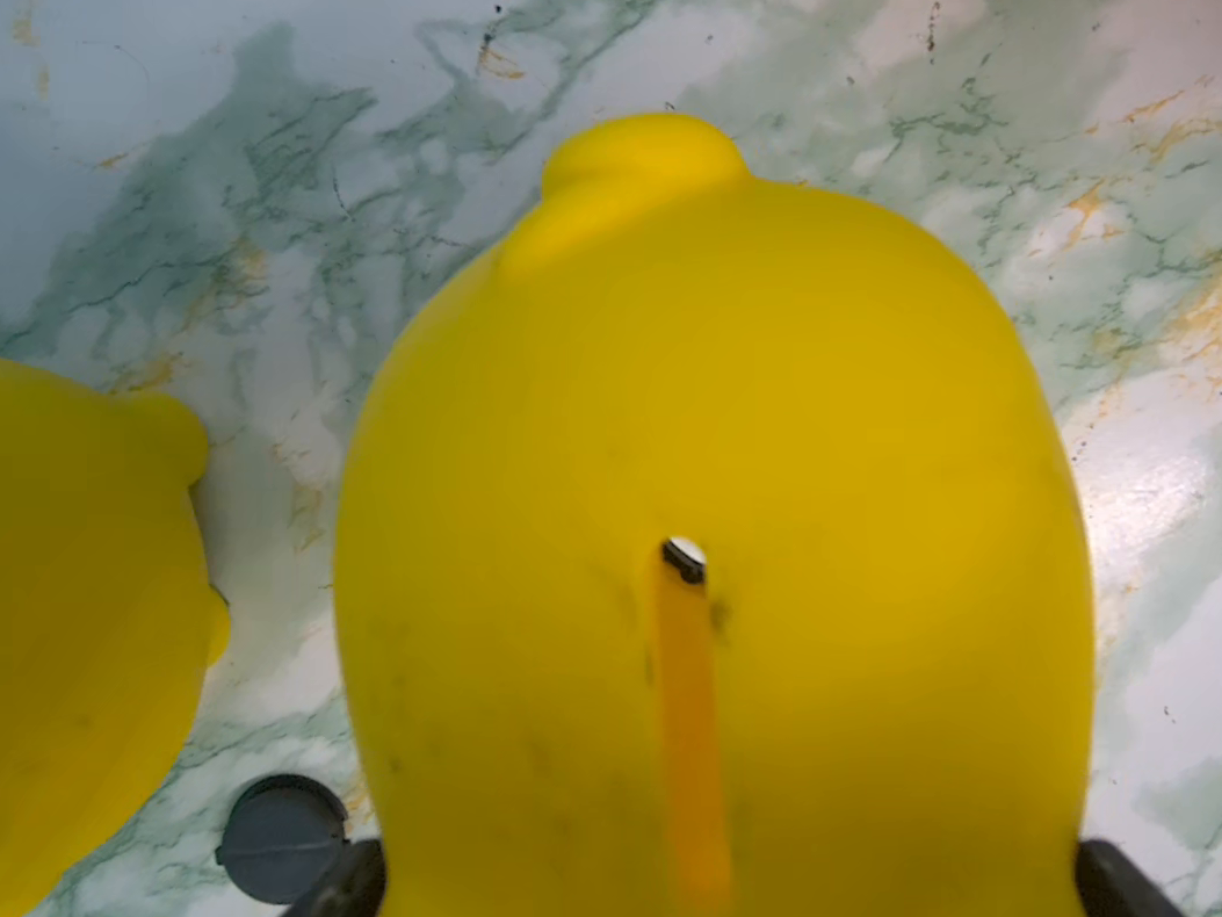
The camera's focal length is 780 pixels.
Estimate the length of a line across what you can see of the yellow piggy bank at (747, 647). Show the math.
Real size: about 8.2 cm
Edge pixels: (340, 647), (1092, 647)
Size in pixels = 1092 - 340 = 752 px
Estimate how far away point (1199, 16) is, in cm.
21.7
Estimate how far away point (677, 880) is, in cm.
7.4
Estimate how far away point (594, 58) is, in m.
0.210
